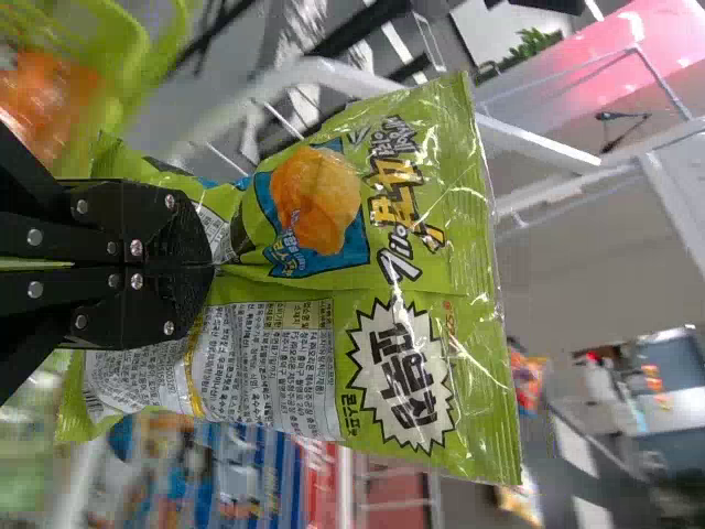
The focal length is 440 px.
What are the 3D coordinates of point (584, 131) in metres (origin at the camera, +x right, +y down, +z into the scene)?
(0.902, -0.519, 1.713)

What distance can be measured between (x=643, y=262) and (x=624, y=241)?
119mm

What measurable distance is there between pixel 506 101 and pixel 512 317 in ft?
3.061

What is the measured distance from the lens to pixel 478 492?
1.080 meters

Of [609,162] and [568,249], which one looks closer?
[609,162]

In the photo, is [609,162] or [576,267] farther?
[576,267]

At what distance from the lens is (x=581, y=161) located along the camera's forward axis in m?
0.404

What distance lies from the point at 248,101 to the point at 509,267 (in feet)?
4.913

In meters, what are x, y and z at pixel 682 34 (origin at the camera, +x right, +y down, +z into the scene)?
(1.264, -0.886, 1.677)

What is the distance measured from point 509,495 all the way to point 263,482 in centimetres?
95.5

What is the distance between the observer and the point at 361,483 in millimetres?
436

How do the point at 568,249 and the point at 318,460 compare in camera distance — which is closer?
the point at 318,460

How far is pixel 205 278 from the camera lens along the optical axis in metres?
0.158

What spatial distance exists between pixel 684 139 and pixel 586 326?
1596mm

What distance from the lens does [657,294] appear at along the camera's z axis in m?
1.589

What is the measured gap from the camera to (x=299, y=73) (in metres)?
0.326

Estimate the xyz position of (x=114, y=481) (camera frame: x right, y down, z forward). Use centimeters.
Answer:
(-22.8, 20.6, 40.2)

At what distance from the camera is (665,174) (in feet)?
1.230

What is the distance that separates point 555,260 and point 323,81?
4.797ft

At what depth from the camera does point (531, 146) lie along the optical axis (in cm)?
38.8

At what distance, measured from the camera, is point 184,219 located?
150mm
